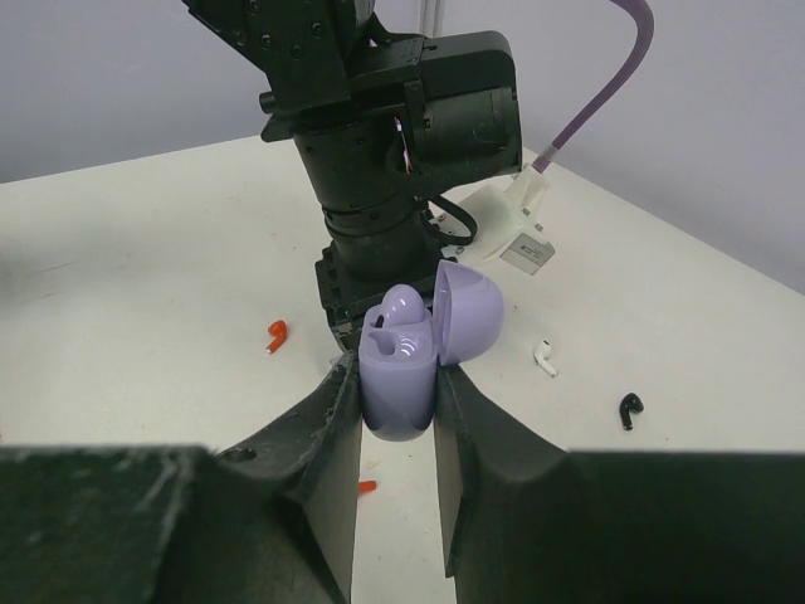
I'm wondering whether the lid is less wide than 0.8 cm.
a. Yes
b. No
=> b
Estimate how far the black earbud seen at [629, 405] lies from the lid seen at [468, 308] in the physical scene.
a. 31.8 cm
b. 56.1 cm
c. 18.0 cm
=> a
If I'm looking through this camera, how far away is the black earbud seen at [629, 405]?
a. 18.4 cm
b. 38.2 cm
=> b
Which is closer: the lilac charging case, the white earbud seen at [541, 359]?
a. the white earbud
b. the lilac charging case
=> b
